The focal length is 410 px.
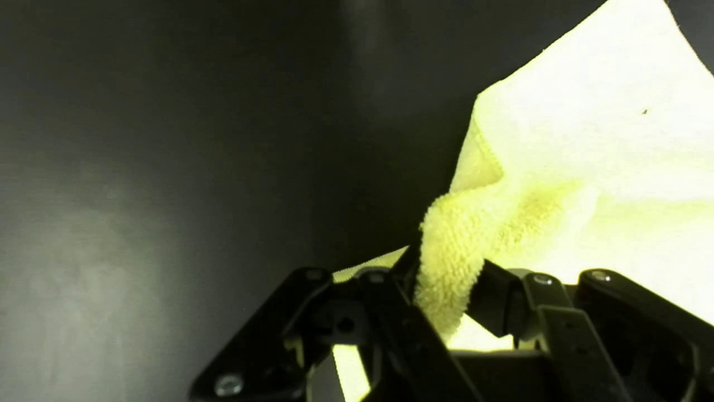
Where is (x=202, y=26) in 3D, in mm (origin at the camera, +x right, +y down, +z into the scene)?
(-107, -122, 283)

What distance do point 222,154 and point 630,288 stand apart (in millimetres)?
248

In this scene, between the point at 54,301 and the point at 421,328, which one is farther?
the point at 54,301

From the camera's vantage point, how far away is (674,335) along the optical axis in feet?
0.33

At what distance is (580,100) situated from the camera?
0.29 meters

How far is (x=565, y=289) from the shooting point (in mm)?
120

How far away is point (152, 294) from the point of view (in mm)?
287

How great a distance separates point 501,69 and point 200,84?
21.2 centimetres

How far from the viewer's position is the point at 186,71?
0.930 feet

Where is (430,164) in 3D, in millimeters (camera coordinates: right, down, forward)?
(51, -28, 292)

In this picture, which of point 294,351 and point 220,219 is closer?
point 294,351

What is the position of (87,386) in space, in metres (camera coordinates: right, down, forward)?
(-0.189, 0.128, 0.287)

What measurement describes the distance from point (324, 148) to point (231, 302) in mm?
127

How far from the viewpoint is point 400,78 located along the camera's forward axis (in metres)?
0.29

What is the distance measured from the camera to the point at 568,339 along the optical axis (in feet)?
0.29

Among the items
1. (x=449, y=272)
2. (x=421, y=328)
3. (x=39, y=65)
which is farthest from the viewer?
(x=39, y=65)

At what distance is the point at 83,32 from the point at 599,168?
0.37m

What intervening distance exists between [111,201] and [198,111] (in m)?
0.09

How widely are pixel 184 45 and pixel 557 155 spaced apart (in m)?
0.27

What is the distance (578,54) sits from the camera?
0.29 m

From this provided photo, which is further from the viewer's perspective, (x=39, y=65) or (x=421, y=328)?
(x=39, y=65)

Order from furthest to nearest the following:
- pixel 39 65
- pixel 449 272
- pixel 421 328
pixel 39 65 > pixel 449 272 > pixel 421 328

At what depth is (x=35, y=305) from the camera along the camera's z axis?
0.931 feet
